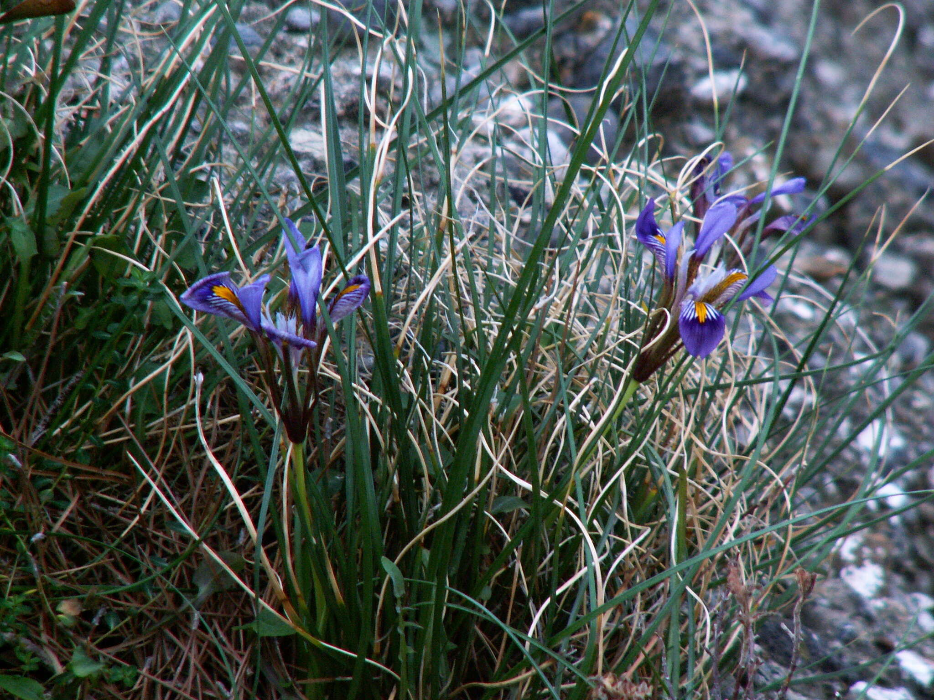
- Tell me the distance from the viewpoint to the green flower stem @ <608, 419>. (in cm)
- 43.3 centimetres
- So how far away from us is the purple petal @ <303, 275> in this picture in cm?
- 36.9 centimetres
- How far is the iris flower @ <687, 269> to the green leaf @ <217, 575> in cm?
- 25.7 centimetres
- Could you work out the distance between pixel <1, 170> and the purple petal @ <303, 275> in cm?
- 19.3 centimetres
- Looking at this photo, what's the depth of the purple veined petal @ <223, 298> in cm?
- 37.1 centimetres
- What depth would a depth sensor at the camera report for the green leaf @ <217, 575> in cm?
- 44.4 centimetres
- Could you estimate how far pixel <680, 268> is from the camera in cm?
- 41.1 centimetres
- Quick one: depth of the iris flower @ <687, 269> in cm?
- 41.1 centimetres
